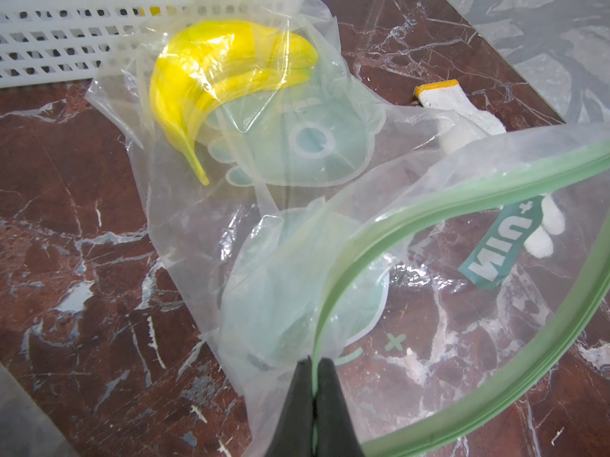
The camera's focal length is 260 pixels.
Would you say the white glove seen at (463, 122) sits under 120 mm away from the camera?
no

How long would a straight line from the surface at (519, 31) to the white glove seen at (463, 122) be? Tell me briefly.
I get 305 mm.

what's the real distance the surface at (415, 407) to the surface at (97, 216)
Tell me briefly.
Straight line: 255 mm.

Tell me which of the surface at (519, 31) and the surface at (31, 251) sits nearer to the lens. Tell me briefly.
The surface at (31, 251) is closest.

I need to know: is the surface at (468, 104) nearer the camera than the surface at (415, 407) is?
no

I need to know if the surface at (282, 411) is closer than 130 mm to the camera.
yes

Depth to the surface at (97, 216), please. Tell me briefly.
The surface at (97, 216) sits about 188 mm away.

